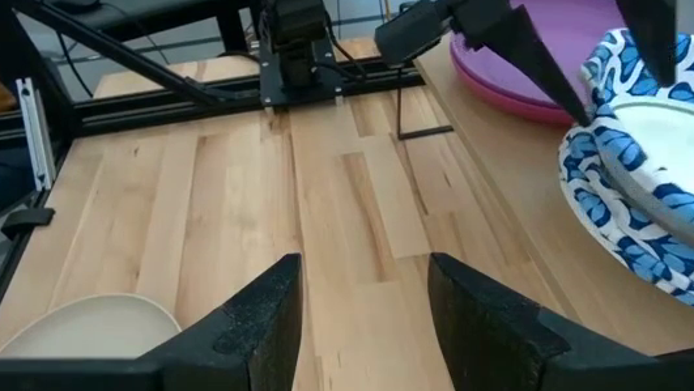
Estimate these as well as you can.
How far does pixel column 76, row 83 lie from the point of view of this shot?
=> 0.735 m
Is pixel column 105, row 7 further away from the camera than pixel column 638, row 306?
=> Yep
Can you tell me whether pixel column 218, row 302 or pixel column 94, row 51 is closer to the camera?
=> Pixel column 218, row 302
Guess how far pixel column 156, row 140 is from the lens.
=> 0.620 m
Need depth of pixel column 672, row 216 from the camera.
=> 0.199 m
